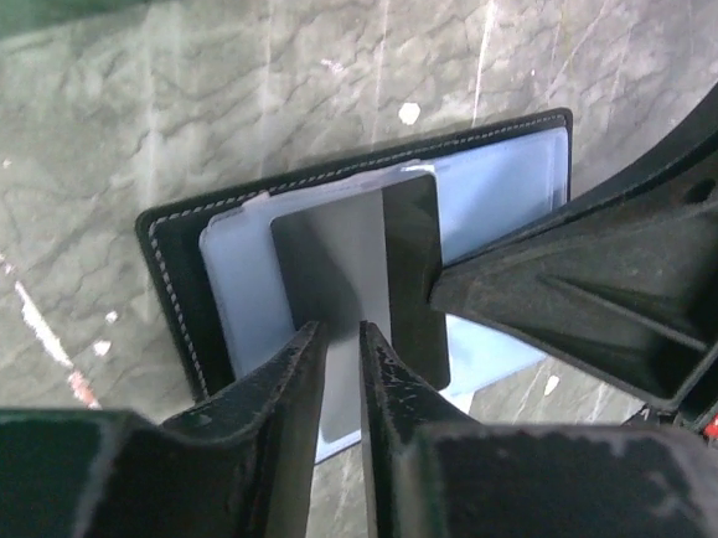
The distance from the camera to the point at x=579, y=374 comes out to 25 centimetres.
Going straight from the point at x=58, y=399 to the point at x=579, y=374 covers 23 centimetres.
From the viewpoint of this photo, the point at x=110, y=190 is 12 centimetres away.
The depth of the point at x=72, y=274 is 12 centimetres.
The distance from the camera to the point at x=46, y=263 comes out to 11 centimetres.
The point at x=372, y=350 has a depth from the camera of 12 centimetres.
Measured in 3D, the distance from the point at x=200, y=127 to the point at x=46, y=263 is 5 centimetres.
